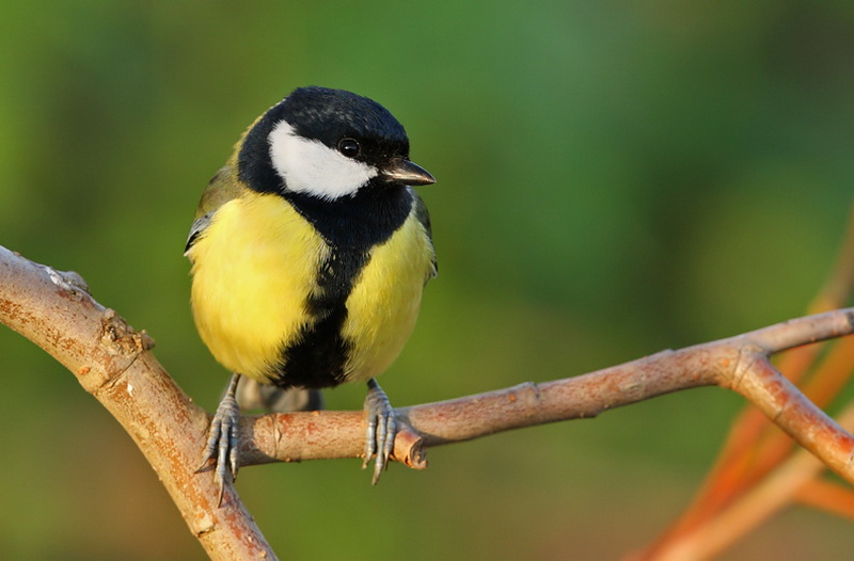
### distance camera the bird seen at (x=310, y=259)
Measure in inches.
14.9

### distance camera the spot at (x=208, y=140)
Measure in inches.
17.5

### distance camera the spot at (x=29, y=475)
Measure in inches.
18.0

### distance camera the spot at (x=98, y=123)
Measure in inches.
17.5

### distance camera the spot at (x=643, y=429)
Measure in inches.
19.2

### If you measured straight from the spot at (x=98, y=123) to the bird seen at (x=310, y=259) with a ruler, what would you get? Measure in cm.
10.0

